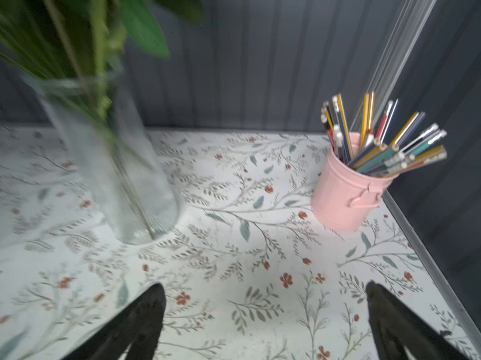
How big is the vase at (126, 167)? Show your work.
True size ≈ 19.3 cm
Opposite edges: (75, 78), (164, 233)
Size in pixels = √((164 - 75)² + (233 - 78)²) = 179 px
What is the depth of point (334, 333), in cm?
23.3
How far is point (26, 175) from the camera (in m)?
0.329
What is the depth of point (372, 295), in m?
0.093
